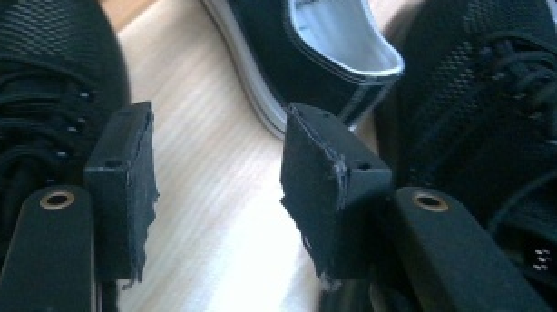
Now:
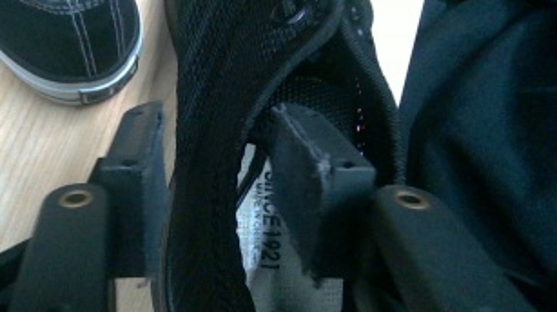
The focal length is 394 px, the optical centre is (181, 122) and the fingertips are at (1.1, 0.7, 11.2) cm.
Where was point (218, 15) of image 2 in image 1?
[463, 117]
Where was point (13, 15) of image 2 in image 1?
[298, 69]
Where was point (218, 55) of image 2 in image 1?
[465, 146]
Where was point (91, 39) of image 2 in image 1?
[358, 105]
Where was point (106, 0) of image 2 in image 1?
[385, 84]
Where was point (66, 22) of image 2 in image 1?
[351, 89]
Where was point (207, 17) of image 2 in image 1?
[449, 115]
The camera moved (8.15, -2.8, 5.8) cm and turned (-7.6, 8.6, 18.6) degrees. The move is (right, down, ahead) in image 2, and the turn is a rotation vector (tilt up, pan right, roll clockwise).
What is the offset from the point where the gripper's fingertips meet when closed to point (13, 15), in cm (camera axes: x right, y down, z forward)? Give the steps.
Match in image 1: (298, 69)
Lens distortion: small
With the camera's turn undone = (298, 69) rotated by (7.6, -8.6, -18.6) degrees = (208, -8)
Parallax in x = 208 - 13 = 195 px
Pixels from centre = 208 - 181 = 27 px
Depth = (focal length * move right - pixels from centre * move ahead) / parallax = (394 * 8.15 - 27 * 5.8) / 195 = (3211.1 - 156.6) / 195 = 3054.5 / 195 = 15.7 cm
Right of the camera = (x - centre x) * depth / focal length = (13 - 181) * 15.7 / 394 = -6.7 cm
Down from the camera = (y - centre y) * depth / focal length = (15 - 122) * 15.7 / 394 = -4.3 cm
From the fingertips = (right, down, depth) - fingertips = (-6.7, -4.3, 15.7) - (1.1, 0.7, 11.2) = (-7.8, -5.0, 4.5) cm
Between the fingers? no
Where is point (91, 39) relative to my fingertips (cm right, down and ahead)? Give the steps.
Match in image 1: (358, 105)
Lens distortion: small
With the camera's turn undone = (358, 105) rotated by (7.6, -8.6, -18.6) degrees = (273, 10)
Parallax in x = 273 - 91 = 182 px
Pixels from centre = 273 - 181 = 92 px
Depth = (focal length * move right - pixels from centre * move ahead) / parallax = (394 * 8.15 - 92 * 5.8) / 182 = (3211.1 - 533.6) / 182 = 2677.5 / 182 = 14.7 cm
Right of the camera = (x - centre x) * depth / focal length = (91 - 181) * 14.7 / 394 = -3.4 cm
Down from the camera = (y - centre y) * depth / focal length = (39 - 122) * 14.7 / 394 = -3.1 cm
From the fingertips = (right, down, depth) - fingertips = (-3.4, -3.1, 14.7) - (1.1, 0.7, 11.2) = (-4.5, -3.8, 3.5) cm
Between the fingers? no
